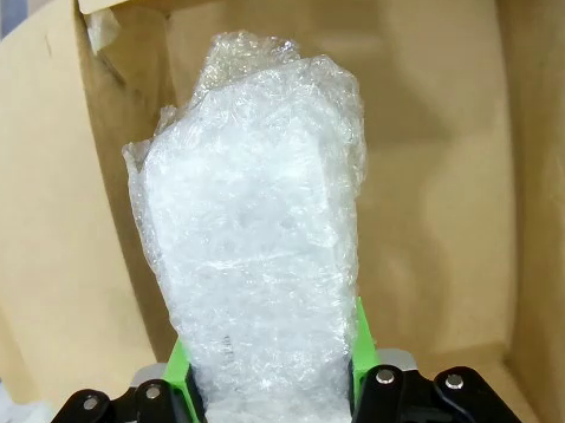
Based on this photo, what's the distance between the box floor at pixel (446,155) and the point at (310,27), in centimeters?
9.7 cm
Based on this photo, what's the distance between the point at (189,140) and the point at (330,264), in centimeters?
4.7 cm
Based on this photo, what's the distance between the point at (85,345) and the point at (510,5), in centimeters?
27.1 cm
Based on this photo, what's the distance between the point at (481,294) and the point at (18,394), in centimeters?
33.2 cm
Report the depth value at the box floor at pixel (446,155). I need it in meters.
0.216 m
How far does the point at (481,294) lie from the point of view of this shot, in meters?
0.235 m
